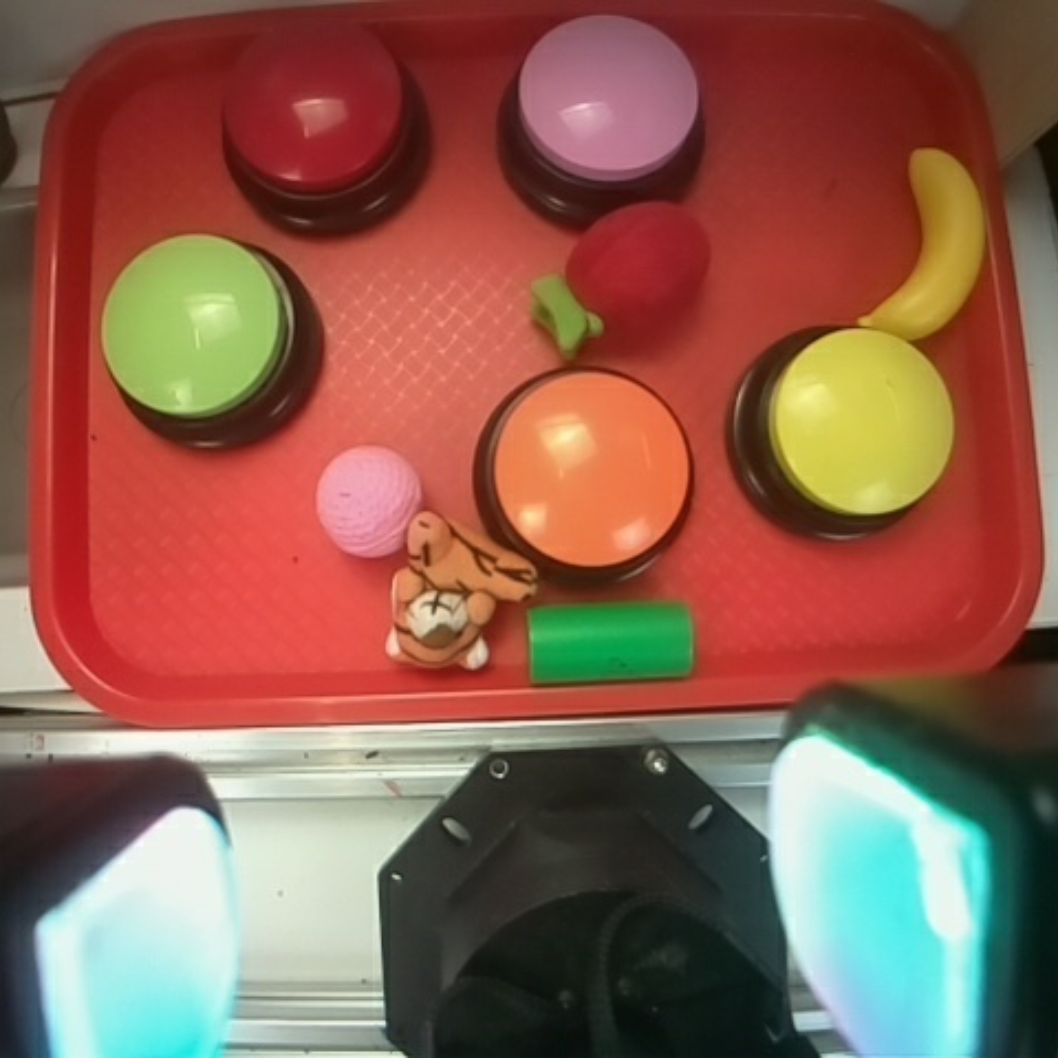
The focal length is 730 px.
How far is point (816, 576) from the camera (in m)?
0.29
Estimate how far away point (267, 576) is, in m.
0.29
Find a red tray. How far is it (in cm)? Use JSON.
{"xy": [131, 640], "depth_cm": 29.0}
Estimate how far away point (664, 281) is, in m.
0.27
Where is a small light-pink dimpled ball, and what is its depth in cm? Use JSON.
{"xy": [369, 501], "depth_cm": 26.3}
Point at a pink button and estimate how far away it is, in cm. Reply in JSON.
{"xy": [607, 111], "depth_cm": 27.6}
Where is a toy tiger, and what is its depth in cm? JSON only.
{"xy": [446, 591], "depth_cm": 27.1}
